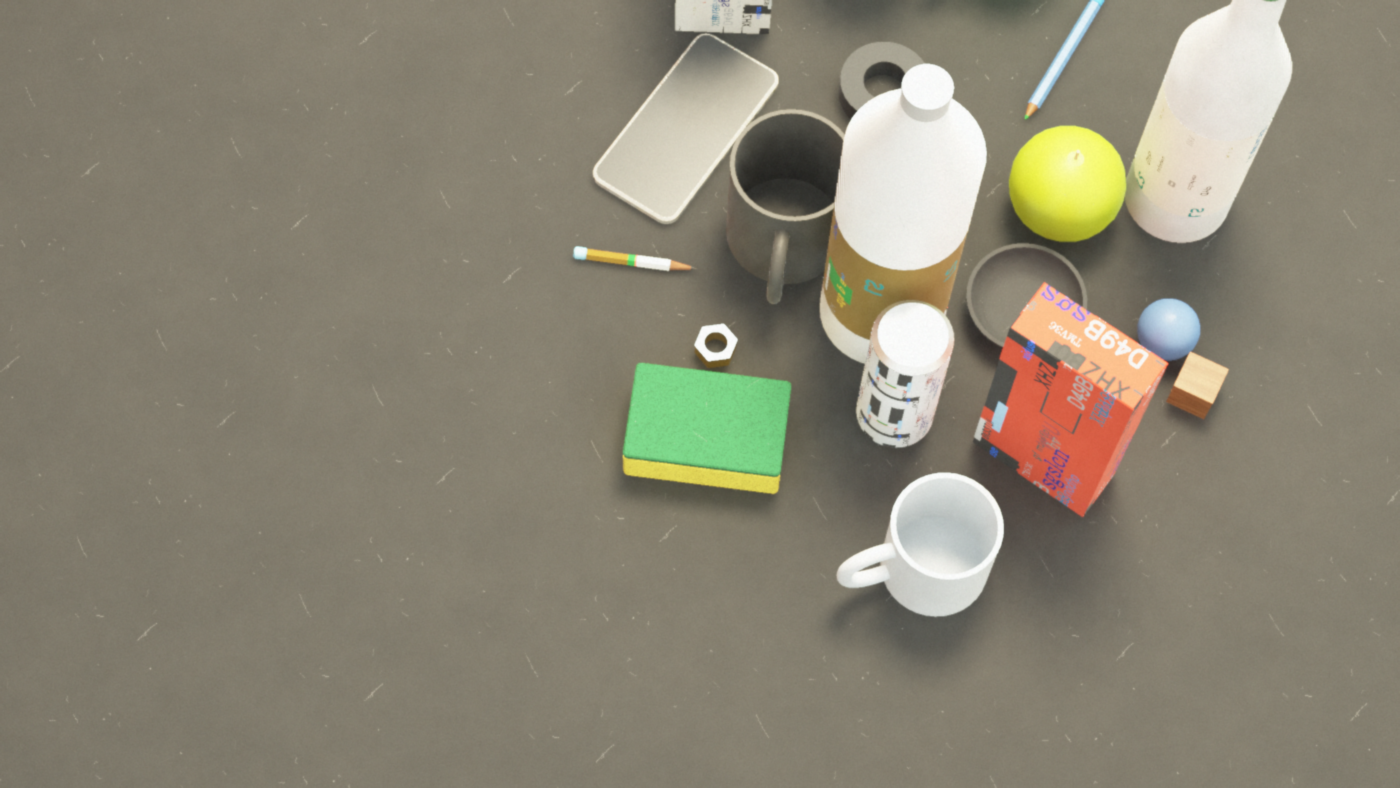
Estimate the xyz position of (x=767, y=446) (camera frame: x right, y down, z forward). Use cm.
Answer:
(4.5, 3.5, 163.8)

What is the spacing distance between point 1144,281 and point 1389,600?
279mm

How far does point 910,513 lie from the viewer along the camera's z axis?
1.636 meters

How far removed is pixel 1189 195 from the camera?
5.510ft

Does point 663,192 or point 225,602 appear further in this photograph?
point 663,192

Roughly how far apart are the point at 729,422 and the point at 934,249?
19.8 cm

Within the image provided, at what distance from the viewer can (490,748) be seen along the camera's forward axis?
1.592 m

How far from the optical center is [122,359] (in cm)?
169.5

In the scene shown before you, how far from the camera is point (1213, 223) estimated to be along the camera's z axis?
5.672ft

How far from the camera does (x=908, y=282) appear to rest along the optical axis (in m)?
1.578

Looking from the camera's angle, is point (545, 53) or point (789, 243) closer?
point (789, 243)

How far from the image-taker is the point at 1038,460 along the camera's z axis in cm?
163.5

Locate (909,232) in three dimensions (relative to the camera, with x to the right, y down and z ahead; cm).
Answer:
(13.0, -10.0, 151.1)

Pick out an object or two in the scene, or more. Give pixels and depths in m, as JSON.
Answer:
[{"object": "nut", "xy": [718, 335], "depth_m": 1.702}, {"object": "phone", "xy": [685, 128], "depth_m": 1.764}]

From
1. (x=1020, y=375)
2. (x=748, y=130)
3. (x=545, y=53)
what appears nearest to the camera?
(x=1020, y=375)

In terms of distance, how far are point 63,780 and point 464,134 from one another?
534 millimetres

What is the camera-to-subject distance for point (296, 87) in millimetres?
1781

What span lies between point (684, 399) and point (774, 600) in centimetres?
14.8
